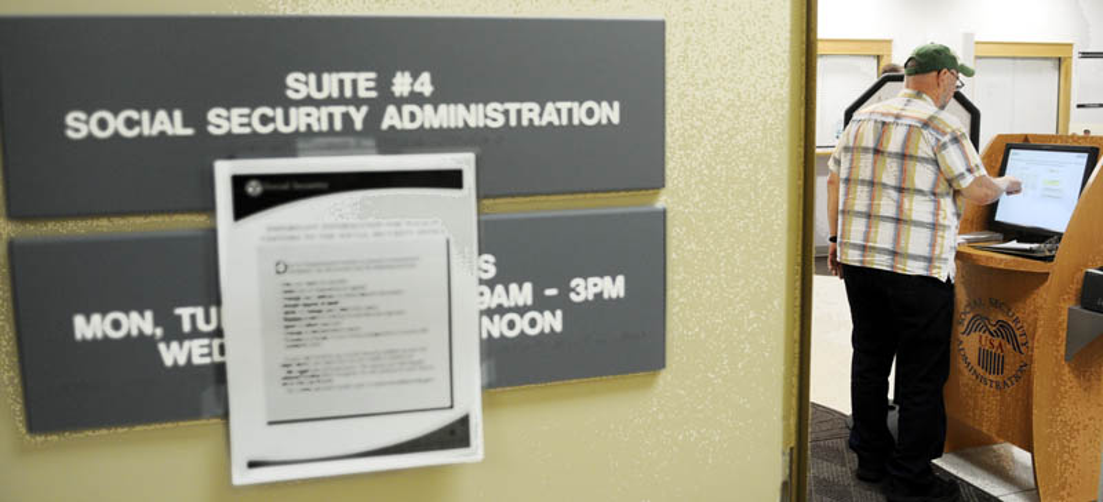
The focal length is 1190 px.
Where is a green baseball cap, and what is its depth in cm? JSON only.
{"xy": [935, 61], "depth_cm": 469.4}
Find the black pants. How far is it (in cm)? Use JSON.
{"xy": [917, 370], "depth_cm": 474.5}
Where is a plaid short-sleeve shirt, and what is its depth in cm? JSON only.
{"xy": [902, 186], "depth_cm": 460.3}
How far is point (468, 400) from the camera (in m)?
2.421
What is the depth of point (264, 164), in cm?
233.7
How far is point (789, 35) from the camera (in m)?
2.526
